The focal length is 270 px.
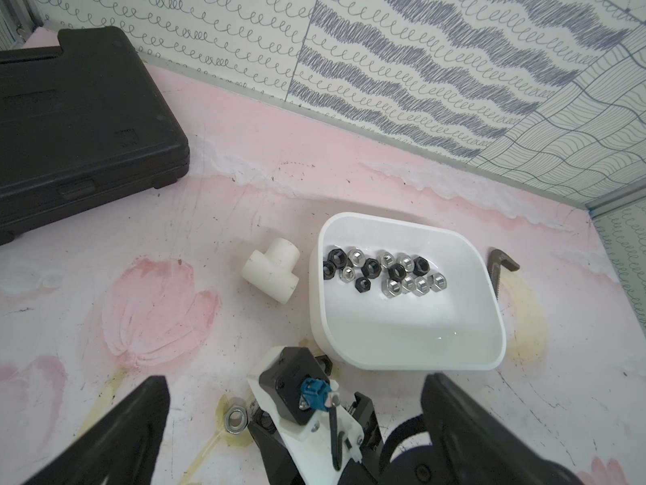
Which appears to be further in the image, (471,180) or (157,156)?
(471,180)

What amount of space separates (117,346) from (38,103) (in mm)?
245

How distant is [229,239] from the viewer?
0.329m

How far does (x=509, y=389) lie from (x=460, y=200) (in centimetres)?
30.3

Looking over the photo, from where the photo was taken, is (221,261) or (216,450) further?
(221,261)

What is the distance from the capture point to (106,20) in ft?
1.207

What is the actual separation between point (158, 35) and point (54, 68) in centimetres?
17.2

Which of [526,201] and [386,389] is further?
[526,201]

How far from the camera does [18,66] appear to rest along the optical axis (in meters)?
0.255

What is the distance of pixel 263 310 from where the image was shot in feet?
1.022

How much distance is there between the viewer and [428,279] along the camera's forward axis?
42.1 centimetres

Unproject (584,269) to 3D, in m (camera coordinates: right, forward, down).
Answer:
(0.535, 0.618, 0.051)

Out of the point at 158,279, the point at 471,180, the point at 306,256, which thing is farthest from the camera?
the point at 471,180

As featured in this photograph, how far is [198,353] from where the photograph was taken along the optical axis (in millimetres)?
268

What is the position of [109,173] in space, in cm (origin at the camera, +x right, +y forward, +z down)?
(-21.9, 25.6, -6.6)

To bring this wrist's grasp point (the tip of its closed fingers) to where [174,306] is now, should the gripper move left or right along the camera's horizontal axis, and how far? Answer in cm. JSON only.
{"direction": "left", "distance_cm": 14.9}

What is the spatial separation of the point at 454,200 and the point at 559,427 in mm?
350

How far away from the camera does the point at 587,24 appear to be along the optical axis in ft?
1.328

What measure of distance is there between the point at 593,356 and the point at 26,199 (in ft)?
2.657

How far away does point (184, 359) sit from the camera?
26.1cm

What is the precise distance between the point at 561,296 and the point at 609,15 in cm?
41.0

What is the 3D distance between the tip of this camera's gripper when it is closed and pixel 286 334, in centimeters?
22.4

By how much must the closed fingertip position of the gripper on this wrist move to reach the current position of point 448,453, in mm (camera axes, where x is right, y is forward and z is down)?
(47, -7, 12)

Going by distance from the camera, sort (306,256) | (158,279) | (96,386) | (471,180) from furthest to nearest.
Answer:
(471,180)
(306,256)
(158,279)
(96,386)

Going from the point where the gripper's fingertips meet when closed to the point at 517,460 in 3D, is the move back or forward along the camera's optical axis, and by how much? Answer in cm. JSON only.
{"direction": "back", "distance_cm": 3.0}

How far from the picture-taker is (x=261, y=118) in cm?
43.7

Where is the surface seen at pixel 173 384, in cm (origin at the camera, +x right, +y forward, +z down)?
(-14.5, 25.1, 12.8)
